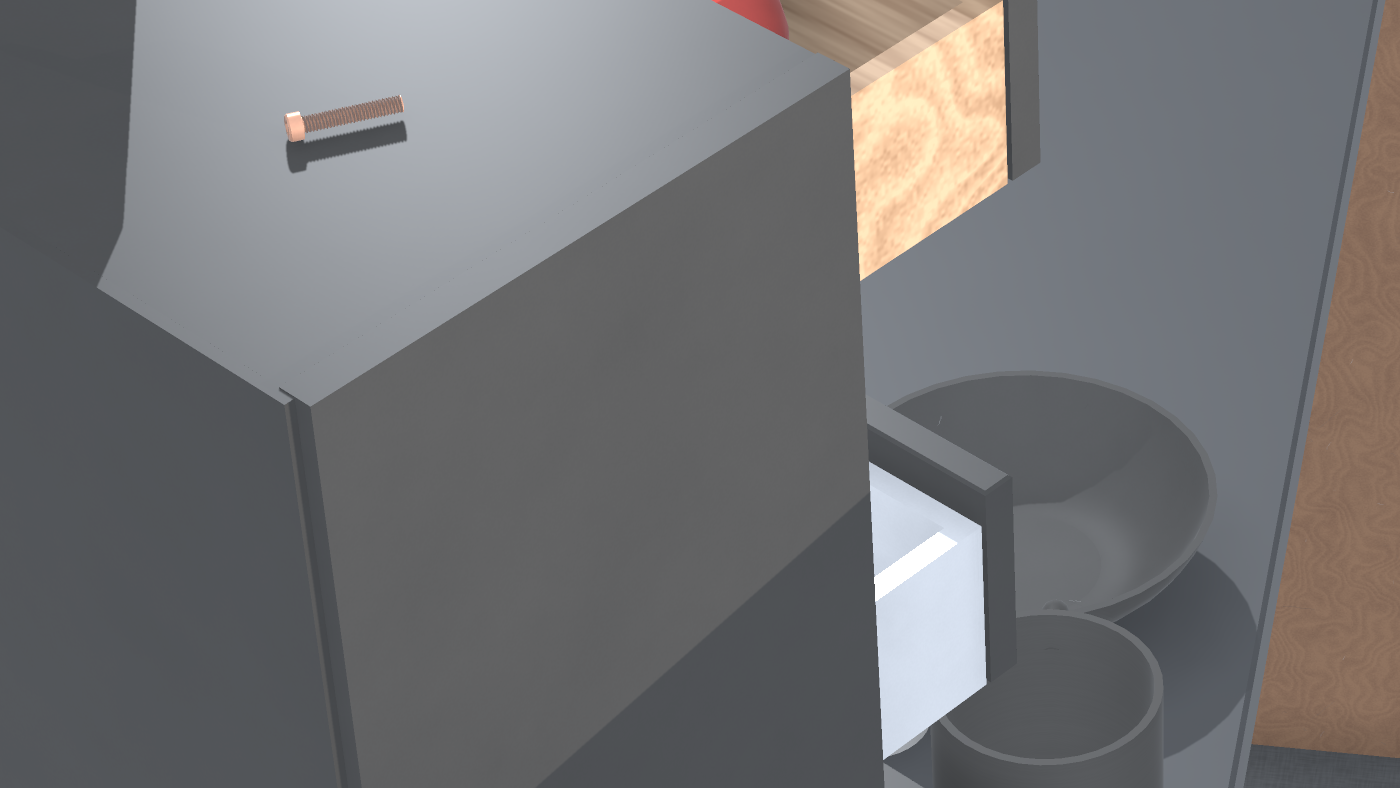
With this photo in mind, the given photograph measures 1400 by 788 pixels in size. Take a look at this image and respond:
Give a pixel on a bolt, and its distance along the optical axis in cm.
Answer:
(339,116), 135.6 cm

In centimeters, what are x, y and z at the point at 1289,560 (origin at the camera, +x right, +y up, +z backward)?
(31.3, -8.8, -270.0)

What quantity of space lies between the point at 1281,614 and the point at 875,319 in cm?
72.4

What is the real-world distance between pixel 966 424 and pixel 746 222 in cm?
60.7

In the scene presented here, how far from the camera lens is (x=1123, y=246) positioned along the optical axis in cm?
208.7

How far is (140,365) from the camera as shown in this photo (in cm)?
131.4

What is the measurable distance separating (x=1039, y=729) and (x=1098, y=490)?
0.181 m

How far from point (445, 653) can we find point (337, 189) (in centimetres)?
12.6

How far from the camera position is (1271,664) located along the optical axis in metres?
2.748

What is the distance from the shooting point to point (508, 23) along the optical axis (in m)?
1.395

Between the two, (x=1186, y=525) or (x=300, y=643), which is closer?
(x=300, y=643)

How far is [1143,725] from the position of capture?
1.711 meters

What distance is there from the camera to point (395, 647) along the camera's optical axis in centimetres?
133.1

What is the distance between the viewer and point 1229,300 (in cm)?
205.4

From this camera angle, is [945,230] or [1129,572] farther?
[945,230]

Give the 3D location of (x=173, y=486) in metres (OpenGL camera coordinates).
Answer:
(-0.138, -0.024, -1.334)

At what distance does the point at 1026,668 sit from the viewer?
5.819 ft

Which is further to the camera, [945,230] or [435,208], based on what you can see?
[945,230]
